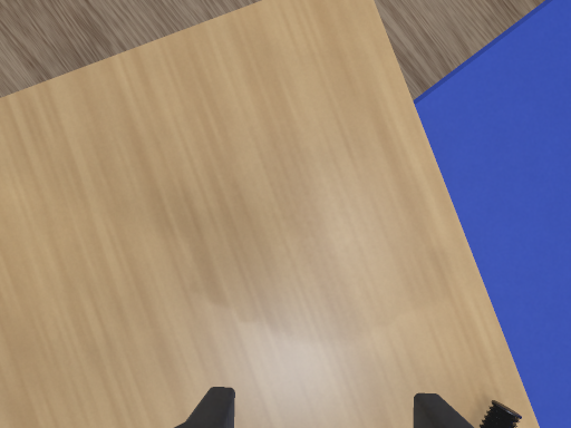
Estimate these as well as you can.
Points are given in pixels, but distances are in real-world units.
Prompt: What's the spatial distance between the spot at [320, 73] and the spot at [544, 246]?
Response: 11.5cm

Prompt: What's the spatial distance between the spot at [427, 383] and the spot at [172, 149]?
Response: 13.9cm

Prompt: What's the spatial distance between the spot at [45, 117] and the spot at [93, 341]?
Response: 9.2cm

